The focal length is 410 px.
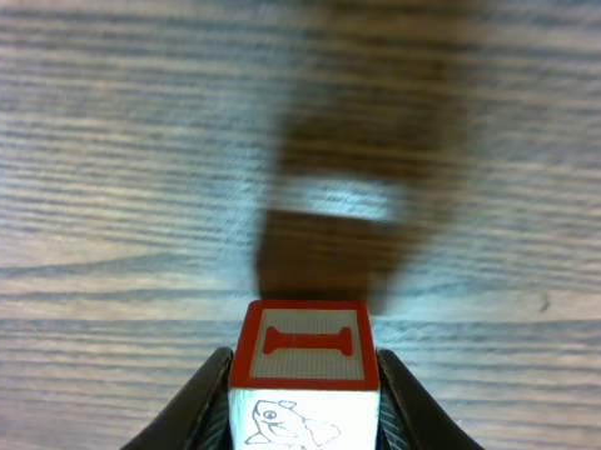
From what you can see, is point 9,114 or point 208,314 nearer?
point 9,114

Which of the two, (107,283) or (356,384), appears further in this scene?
(107,283)

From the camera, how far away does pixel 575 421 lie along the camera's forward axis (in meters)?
0.12

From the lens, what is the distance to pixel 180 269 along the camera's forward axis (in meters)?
0.11

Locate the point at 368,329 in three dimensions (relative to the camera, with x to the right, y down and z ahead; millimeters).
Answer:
(16, 24, 93)

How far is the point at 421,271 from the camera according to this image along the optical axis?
9.6cm

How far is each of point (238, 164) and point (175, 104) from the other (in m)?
0.02

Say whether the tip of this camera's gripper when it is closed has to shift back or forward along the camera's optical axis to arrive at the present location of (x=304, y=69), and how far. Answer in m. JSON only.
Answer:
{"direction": "back", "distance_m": 0.022}

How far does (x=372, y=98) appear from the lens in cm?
7.5

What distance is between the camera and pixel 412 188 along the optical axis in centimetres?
8.4

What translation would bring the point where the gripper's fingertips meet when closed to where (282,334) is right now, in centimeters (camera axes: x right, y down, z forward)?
(-0.5, -1.0, -0.3)

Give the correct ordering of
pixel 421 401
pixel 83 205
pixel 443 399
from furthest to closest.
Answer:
pixel 443 399 > pixel 83 205 > pixel 421 401

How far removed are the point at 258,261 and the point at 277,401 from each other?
34 millimetres

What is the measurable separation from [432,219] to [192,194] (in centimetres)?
5.4

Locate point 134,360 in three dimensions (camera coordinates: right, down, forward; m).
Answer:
(-0.054, 0.044, 0.133)

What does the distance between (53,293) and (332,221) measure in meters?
0.09

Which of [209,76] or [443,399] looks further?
[443,399]

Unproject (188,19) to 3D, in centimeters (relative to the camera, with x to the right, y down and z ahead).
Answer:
(-2.0, -3.6, 7.1)

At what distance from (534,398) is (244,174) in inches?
4.05

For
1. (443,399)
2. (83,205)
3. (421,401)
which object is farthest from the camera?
(443,399)

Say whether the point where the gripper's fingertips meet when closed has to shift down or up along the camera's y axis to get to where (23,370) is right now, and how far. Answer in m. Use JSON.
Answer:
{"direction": "down", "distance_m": 0.018}

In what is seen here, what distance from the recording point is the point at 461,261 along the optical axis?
9.2cm

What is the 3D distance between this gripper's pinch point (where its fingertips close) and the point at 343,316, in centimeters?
1.6

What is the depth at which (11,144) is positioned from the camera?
0.301ft

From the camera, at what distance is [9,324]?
0.13 m

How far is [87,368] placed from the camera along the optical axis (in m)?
0.14
